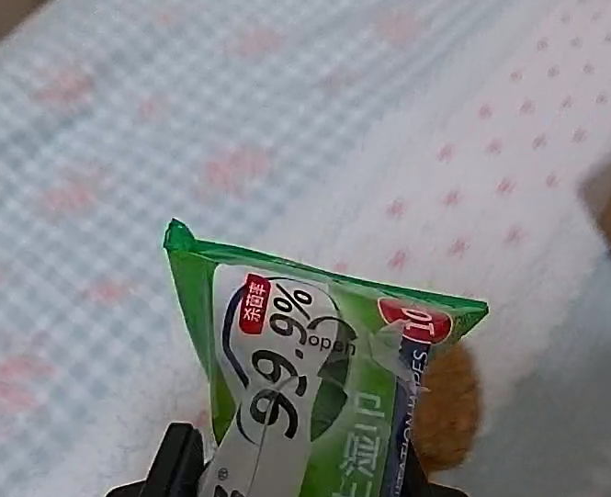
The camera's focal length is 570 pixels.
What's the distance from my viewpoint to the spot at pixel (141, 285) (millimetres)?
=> Estimated at 357 mm.
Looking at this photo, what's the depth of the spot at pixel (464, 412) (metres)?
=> It's roughly 0.260 m from the lens.
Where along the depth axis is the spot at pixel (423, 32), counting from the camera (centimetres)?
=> Estimated at 49.4 cm.
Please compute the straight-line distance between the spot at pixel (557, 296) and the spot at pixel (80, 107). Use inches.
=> My estimate is 15.3 in.
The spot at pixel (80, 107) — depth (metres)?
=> That's 0.437 m.
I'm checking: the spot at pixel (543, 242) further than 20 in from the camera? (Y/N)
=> N
